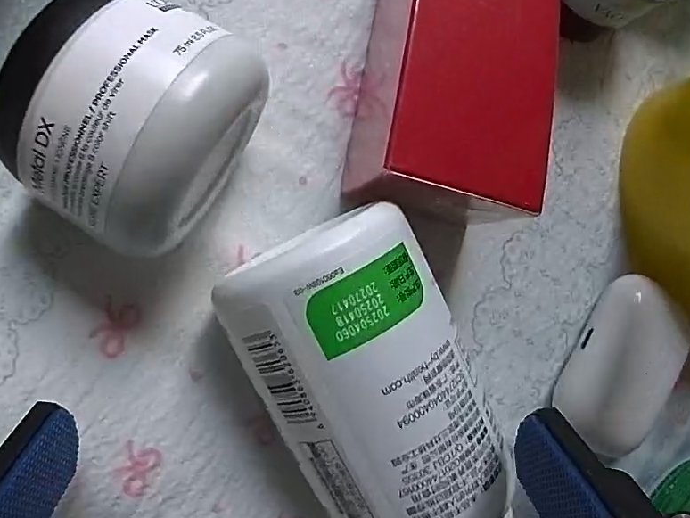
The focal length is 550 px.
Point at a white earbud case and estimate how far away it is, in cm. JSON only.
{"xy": [620, 363], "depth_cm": 14.8}
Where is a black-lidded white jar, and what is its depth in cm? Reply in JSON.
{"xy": [130, 113], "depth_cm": 9.3}
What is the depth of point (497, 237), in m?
0.155
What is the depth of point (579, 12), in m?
0.148
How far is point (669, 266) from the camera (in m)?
0.148
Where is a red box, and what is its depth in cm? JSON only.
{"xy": [467, 24], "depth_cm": 11.4}
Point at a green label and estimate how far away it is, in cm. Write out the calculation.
Pixel: (370, 304)
Endpoints: (313, 333), (418, 273)
Size in pixels = sqrt((418 - 313)^2 + (333 - 273)^2) = 121 px
Actual size ≈ 2.4 cm
Depth = focal length * actual size / size in pixels = 550 * 2.4 / 121 = 10.9 cm
